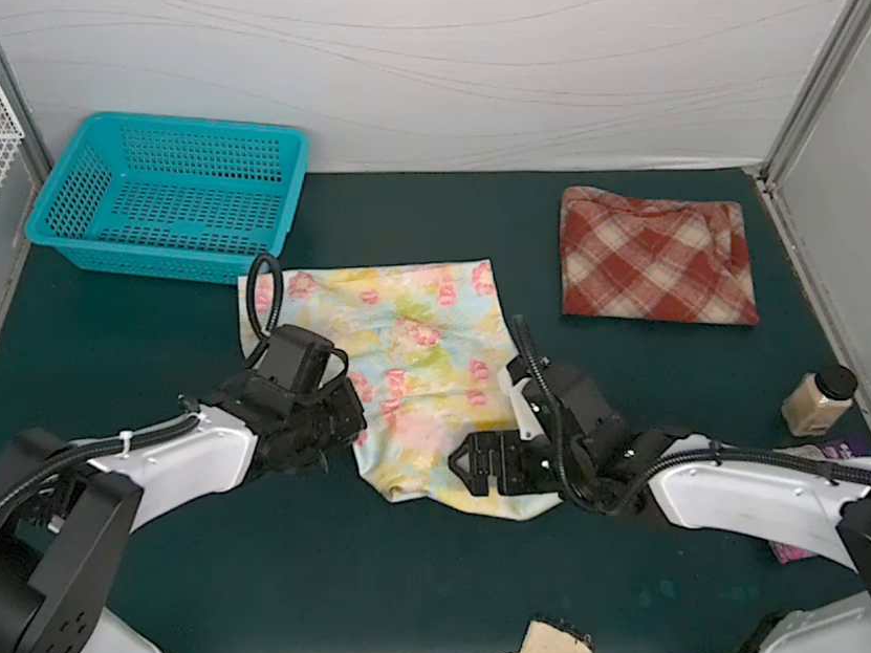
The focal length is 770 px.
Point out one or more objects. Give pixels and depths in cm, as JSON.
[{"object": "red plaid skirt", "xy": [652, 260], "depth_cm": 109.9}]
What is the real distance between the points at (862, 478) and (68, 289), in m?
0.97
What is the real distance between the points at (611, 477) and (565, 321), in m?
0.41
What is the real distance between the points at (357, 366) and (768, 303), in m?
0.60
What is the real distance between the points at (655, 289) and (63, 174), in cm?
85.7
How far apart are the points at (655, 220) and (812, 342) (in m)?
0.27
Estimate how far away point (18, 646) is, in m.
0.43
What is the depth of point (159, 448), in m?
0.55
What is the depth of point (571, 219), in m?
1.13
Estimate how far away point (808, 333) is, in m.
1.07
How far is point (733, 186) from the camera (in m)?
1.25
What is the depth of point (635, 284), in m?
1.06
